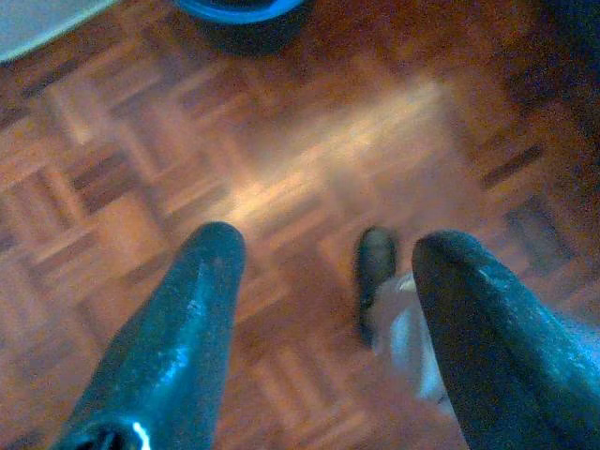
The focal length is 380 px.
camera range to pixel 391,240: 25 inches
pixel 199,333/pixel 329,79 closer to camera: pixel 199,333
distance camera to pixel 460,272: 3 inches
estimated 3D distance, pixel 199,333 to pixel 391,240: 24 inches
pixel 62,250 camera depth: 26 inches
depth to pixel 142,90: 26 inches
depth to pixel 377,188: 26 inches
